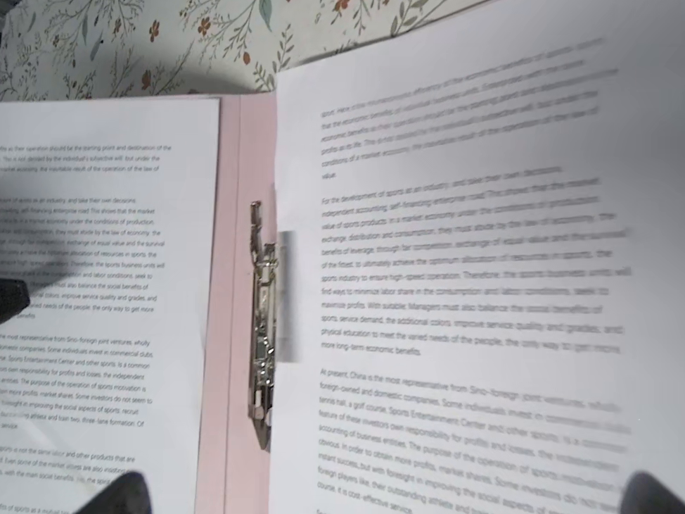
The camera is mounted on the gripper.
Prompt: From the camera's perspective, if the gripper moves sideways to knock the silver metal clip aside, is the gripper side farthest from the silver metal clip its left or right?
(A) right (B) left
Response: A

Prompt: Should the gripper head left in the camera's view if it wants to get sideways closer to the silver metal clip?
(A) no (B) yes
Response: B

